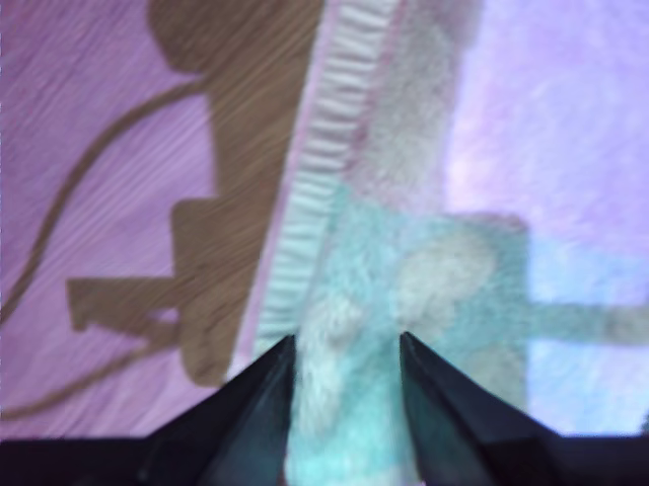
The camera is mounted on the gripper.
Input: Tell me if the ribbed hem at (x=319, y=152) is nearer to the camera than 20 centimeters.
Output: Yep
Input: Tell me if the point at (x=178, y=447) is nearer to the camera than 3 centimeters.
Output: Nope
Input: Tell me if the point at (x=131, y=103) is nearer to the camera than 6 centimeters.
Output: Nope
